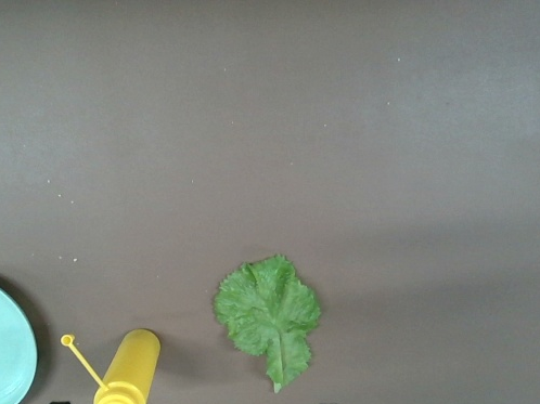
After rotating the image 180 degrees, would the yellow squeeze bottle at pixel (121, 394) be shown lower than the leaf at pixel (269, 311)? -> no
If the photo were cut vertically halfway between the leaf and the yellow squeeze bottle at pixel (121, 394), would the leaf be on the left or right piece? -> right
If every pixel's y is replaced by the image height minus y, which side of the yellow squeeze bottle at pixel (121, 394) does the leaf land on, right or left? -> right
